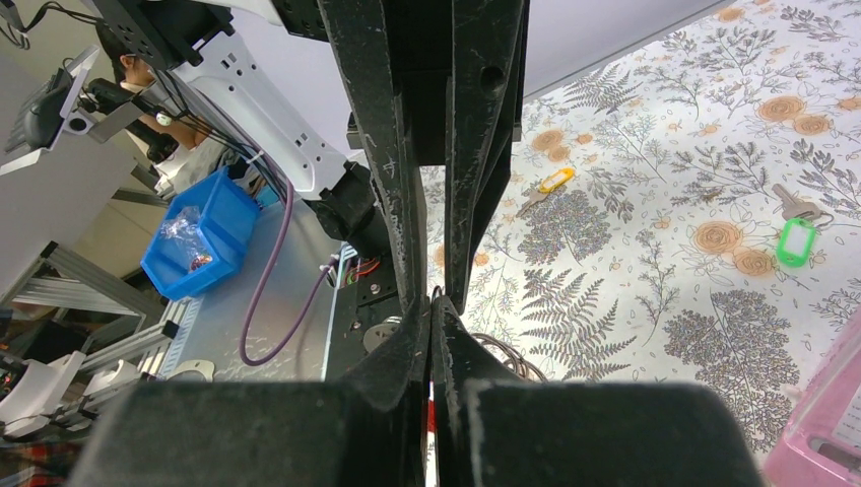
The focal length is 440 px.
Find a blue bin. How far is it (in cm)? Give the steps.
Pixel: (228, 207)
Edges: (146, 273), (256, 203)
Size in the image = sqrt((256 - 146)^2 + (273 - 203)^2) = 130 px
Actual size ≈ 24.5 cm
Distance = focal length * actual size / size in the image = 440 * 24.5 / 130 = 82.9 cm
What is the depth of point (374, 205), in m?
0.609
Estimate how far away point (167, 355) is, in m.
0.775
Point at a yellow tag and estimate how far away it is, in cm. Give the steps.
Pixel: (557, 180)
Edges: (539, 191), (571, 169)
Size in the image = sqrt((571 - 539)^2 + (191 - 169)^2) = 39 px
Actual size ≈ 4.9 cm
Distance = focal length * actual size / size in the image = 440 * 4.9 / 39 = 55.3 cm
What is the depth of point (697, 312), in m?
0.379
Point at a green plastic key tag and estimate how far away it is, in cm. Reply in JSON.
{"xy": [799, 232], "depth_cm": 37.1}
